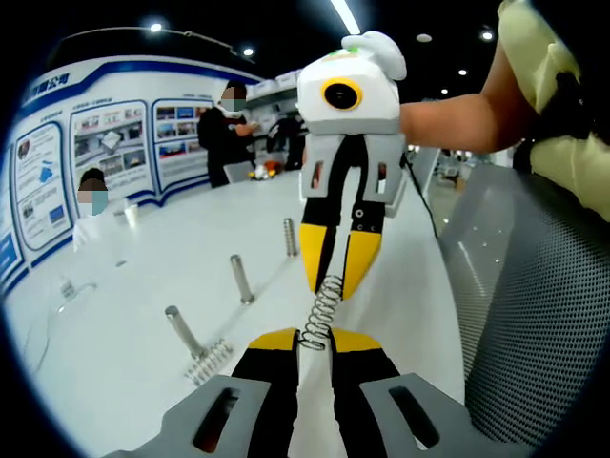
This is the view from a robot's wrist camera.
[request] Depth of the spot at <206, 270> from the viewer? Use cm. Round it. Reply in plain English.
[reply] From where the picture was taken, the spot at <206, 270> is about 28 centimeters away.
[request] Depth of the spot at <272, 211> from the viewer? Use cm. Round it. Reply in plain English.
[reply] From where the picture was taken, the spot at <272, 211> is about 55 centimeters away.
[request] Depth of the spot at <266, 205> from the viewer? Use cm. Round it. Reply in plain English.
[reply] From where the picture was taken, the spot at <266, 205> is about 61 centimeters away.
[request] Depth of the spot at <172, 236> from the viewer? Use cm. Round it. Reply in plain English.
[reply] From where the picture was taken, the spot at <172, 236> is about 44 centimeters away.
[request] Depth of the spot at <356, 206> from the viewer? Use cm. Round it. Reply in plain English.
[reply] From where the picture was taken, the spot at <356, 206> is about 13 centimeters away.
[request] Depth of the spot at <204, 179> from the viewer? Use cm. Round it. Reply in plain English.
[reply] From where the picture was taken, the spot at <204, 179> is about 230 centimeters away.
